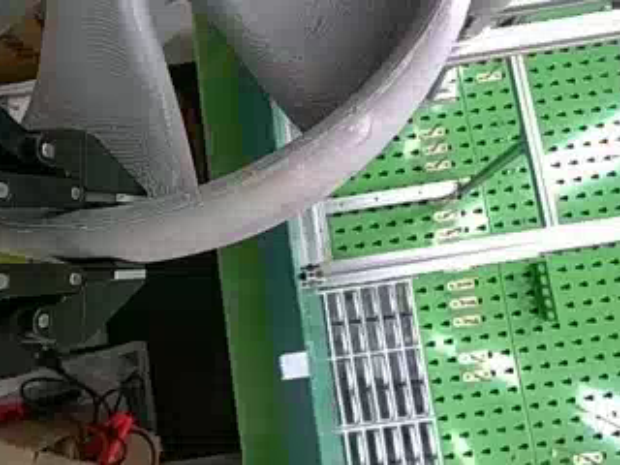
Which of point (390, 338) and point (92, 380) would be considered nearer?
point (92, 380)

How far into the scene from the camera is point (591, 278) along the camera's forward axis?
1.157 m

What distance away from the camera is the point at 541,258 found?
1.161 metres

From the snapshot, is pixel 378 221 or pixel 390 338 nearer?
pixel 390 338

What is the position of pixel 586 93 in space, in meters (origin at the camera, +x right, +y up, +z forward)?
(0.825, 0.414, 1.232)

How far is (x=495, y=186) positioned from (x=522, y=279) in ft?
0.906

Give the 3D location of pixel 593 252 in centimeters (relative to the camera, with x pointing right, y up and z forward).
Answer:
(80.4, -5.7, 116.7)

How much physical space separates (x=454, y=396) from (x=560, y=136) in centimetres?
81.3

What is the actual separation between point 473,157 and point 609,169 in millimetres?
392

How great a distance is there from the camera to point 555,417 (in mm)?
1114

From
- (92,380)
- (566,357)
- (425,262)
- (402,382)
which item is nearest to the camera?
(425,262)

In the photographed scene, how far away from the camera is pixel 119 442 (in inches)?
28.64

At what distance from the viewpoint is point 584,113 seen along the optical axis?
1.225m

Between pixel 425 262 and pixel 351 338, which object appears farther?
pixel 351 338

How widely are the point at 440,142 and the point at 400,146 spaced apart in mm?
121

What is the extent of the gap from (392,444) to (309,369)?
0.797 m

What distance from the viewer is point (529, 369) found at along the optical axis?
113.5 centimetres

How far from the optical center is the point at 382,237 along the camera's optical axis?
3.954 feet

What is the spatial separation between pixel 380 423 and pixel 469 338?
362 millimetres

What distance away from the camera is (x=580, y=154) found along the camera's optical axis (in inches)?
47.54

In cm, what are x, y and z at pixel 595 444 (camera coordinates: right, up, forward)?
(77.0, -57.2, 110.1)

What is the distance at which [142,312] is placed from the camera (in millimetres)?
1260

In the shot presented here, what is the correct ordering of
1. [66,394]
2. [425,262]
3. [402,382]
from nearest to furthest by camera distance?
[425,262] < [66,394] < [402,382]
